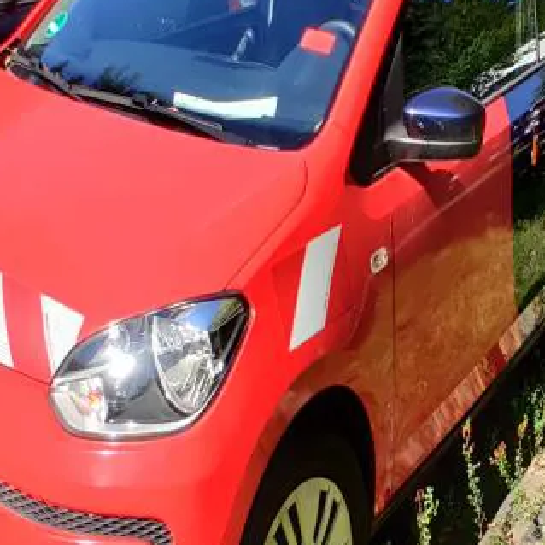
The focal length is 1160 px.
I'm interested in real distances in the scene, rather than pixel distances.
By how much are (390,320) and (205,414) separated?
0.73 meters

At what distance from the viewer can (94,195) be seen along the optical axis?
2.81 metres

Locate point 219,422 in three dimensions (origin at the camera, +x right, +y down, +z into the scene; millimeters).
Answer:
(-109, 314, 2444)

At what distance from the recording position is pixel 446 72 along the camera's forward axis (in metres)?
3.37

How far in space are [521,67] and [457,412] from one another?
122cm

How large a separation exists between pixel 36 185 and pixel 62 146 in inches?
6.9

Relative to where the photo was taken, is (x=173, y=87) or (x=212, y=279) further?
(x=173, y=87)

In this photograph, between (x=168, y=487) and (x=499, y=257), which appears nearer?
(x=168, y=487)

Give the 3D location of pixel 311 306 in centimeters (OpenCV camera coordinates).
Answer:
(9, 8, 269)

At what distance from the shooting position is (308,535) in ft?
9.11

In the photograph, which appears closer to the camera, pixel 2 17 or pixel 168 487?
pixel 168 487

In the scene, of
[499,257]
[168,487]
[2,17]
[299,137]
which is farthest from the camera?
[2,17]

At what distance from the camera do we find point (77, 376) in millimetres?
2479

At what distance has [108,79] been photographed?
3.28 m

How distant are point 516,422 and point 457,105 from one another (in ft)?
5.87

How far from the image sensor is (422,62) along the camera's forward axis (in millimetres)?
3229

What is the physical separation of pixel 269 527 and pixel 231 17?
152cm

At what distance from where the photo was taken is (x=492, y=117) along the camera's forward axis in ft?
11.7

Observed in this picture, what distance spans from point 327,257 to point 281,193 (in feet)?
0.61

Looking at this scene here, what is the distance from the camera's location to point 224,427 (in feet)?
8.02

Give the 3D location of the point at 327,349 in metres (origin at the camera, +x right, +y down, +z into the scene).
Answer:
(0.13, 0.18, 2.72)

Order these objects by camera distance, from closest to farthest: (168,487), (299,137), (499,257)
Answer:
(168,487), (299,137), (499,257)

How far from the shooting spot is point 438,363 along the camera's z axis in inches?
131
